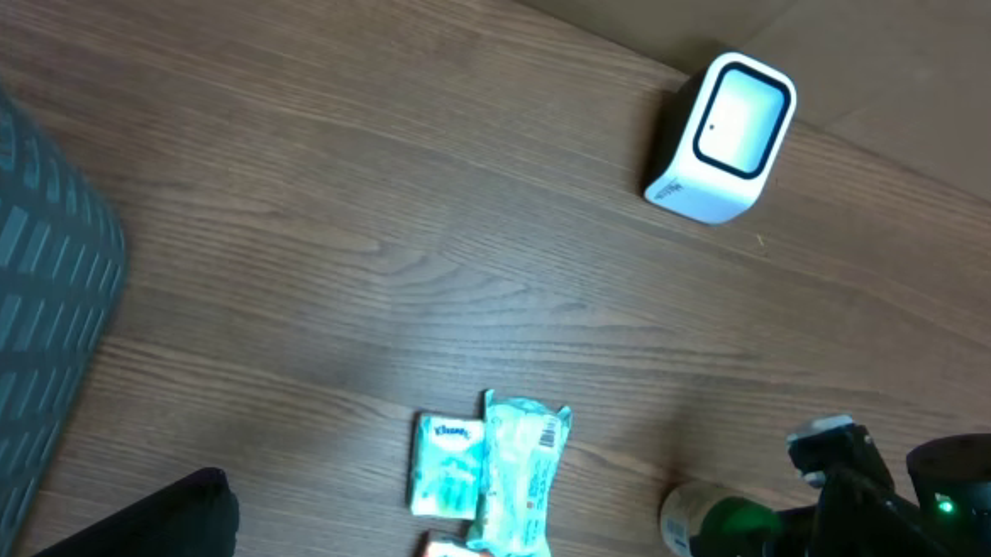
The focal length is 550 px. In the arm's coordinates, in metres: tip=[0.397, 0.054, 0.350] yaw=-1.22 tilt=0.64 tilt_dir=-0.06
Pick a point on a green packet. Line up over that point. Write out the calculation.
Green packet: at (527, 430)
Where the gripper would land: (371, 399)
Offset right in the image ~ 0.122 m
Offset up in the image ~ -0.024 m
Image right, in the arm's axes = (cos(yaw), sin(yaw)) = (cos(-1.22), sin(-1.22)) = (0.344, -0.939)
Image up, in the arm's axes = (-sin(yaw), cos(yaw)) = (0.939, 0.344)
Move = offset right * image right + offset up * image up = 0.122 * (0.344, -0.939) + (-0.024) * (0.939, 0.344) = (0.019, -0.123) m
Target = tip + move = (0.397, 0.054) + (0.019, -0.123) = (0.416, -0.069) m
Distance to move = sqrt(0.019**2 + (-0.123)**2) = 0.124 m
Lined up to begin with (within 0.02 m)? 0.124 >= 0.02, so no
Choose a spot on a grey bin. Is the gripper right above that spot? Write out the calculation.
Grey bin: at (43, 253)
Where the gripper would land: (371, 399)
Offset right in the image ~ -0.168 m
Offset up in the image ~ 0.077 m
Image right, in the arm's axes = (cos(yaw), sin(yaw)) = (cos(-1.22), sin(-1.22)) = (0.344, -0.939)
Image up, in the arm's axes = (-sin(yaw), cos(yaw)) = (0.939, 0.344)
Move = offset right * image right + offset up * image up = -0.168 * (0.344, -0.939) + 0.077 * (0.939, 0.344) = (0.015, 0.184) m
Target = tip + move = (0.397, 0.054) + (0.015, 0.184) = (0.412, 0.238) m
Distance to move = sqrt(0.015**2 + 0.184**2) = 0.185 m
Lined up (within 0.02 m)? 0.185 >= 0.02, so no
